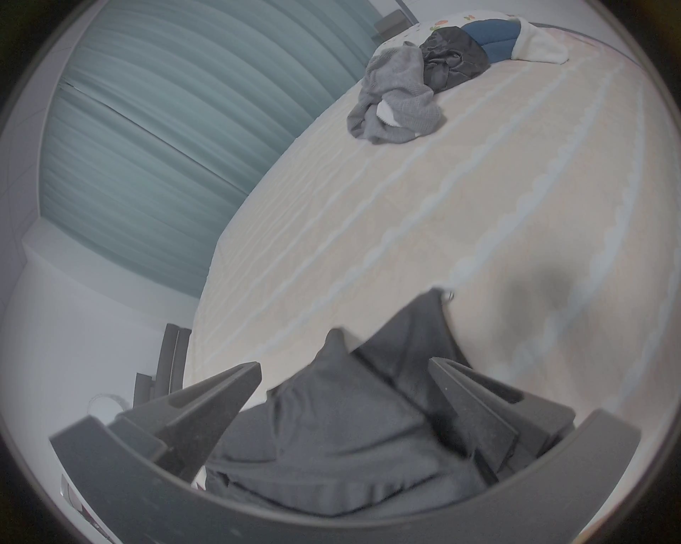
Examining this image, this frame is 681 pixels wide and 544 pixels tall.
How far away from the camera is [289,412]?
174 millimetres

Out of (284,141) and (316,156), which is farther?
(284,141)

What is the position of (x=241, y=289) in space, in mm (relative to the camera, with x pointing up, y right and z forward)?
(-44, -250, 433)

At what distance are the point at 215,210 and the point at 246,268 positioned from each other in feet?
4.48

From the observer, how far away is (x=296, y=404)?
6.78 inches

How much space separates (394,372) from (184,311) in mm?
2866

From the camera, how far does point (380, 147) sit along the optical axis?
0.27m

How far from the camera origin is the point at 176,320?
6.066 ft

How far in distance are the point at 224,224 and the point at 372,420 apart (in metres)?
1.87

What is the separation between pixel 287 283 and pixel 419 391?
0.23 metres

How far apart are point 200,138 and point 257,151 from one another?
0.46 metres

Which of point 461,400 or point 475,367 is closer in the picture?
point 461,400

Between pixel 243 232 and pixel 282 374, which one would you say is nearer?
pixel 282 374

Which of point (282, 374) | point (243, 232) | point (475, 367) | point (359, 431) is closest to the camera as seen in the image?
point (475, 367)

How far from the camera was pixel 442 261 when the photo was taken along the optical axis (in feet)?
0.47

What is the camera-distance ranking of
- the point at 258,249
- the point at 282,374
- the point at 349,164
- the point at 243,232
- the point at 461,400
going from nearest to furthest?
the point at 461,400 < the point at 282,374 < the point at 349,164 < the point at 258,249 < the point at 243,232

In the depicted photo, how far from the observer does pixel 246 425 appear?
0.21 meters

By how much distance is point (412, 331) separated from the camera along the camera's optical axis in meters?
0.13

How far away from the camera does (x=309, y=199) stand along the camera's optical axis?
14.24 inches

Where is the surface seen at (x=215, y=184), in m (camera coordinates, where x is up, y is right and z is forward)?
(0.709, -1.010, 1.234)

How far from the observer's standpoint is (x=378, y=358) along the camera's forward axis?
13.8cm

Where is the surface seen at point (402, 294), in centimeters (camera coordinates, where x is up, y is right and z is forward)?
(-1.9, 5.5, 15.6)

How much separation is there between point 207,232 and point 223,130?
97.4cm
